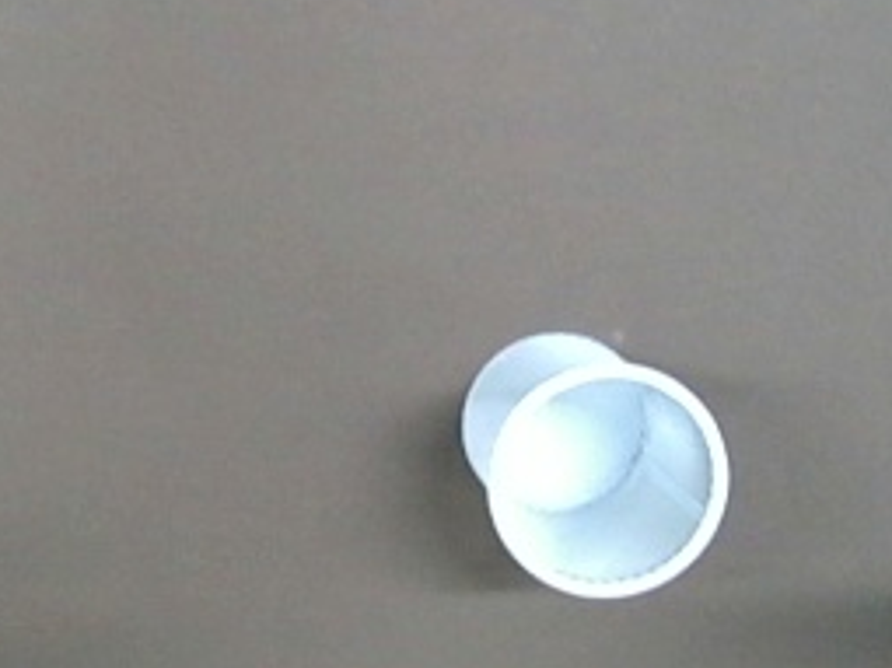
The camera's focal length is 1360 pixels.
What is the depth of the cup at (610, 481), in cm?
55.1
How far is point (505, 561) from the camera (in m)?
0.609
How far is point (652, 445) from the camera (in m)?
0.574
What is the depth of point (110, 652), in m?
0.615
